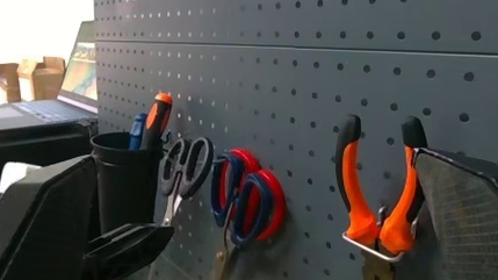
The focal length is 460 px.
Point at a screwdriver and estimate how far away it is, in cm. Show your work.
Location: (159, 112)
Opposite edges: (148, 148), (166, 94)
Size in pixels = √((166 - 148)² + (148 - 94)²) = 57 px
Actual size ≈ 6.4 cm
Depth = focal length · actual size / size in pixels = 460 · 6.4 / 57 = 51.6 cm
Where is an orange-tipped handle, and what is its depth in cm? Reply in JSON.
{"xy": [363, 224], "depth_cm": 30.0}
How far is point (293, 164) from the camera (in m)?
0.387
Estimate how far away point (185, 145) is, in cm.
50.4
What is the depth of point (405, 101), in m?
0.296
